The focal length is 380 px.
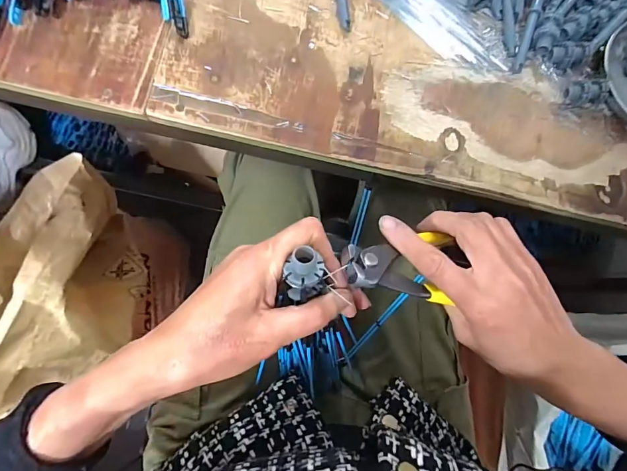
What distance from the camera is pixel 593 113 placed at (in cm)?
36.3

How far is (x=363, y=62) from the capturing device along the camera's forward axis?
360mm

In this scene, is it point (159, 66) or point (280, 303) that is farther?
point (159, 66)

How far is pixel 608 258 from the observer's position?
3.035 feet

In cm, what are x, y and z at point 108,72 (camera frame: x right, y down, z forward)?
(-17.6, -14.4, 35.2)

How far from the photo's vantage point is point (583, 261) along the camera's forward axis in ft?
2.77

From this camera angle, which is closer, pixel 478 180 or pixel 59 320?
pixel 478 180

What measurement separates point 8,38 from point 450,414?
56.4cm

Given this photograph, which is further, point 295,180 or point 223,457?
point 295,180

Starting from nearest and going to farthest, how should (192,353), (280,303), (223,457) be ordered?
(192,353) < (280,303) < (223,457)

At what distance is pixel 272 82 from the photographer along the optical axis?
13.98 inches

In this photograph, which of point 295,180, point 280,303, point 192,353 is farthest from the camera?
point 295,180

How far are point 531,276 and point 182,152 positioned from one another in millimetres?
743

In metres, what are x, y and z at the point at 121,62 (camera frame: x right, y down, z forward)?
(-0.166, -0.154, 0.354)

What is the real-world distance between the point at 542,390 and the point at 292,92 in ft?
1.05

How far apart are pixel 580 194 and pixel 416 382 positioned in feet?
0.87

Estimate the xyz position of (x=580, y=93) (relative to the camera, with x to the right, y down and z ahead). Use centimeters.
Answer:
(26.7, -14.2, 34.5)

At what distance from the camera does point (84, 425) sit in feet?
0.74

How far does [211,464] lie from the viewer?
1.115 feet

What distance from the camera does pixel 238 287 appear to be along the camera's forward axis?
218mm

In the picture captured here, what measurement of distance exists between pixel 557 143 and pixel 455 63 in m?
0.13

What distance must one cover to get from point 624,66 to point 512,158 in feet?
0.55

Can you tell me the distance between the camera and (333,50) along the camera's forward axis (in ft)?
1.19
